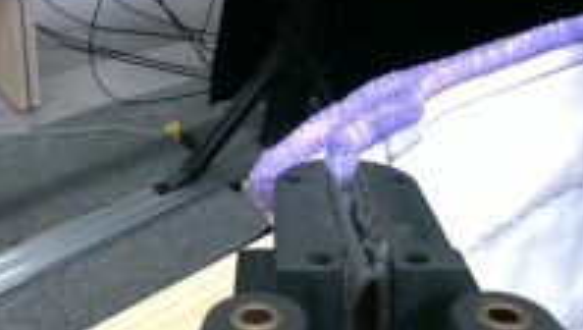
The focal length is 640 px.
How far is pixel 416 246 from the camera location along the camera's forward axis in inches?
3.22

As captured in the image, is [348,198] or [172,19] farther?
[172,19]

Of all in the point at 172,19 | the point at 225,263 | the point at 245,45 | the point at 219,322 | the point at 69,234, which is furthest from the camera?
the point at 172,19

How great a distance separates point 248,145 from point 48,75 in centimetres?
59.3

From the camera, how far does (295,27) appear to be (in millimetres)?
1423

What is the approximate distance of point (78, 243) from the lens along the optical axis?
4.210ft

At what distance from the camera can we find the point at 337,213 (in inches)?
3.76

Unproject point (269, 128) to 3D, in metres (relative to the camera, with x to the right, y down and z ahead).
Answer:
(-0.055, -0.092, 1.595)

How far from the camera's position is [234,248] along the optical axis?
1380mm

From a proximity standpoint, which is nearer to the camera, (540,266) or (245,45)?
(540,266)

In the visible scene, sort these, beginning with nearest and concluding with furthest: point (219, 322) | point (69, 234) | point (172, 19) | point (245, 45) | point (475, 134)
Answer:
point (219, 322), point (475, 134), point (69, 234), point (245, 45), point (172, 19)

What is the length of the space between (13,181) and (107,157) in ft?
0.708

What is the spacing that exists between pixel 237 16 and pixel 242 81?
17.4 centimetres

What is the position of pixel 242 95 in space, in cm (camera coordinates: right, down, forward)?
(-11.2, -16.0, 147.8)

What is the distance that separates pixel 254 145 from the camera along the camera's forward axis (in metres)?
1.637

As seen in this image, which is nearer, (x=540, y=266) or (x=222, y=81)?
(x=540, y=266)

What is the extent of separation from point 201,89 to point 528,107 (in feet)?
5.564

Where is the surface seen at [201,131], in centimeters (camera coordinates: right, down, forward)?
(-23.4, -8.8, 166.3)

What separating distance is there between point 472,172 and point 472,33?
1107 millimetres

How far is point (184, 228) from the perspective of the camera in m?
1.400

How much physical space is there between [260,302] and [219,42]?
1440 mm

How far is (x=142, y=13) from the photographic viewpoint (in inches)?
81.49

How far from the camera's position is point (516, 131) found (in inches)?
5.92
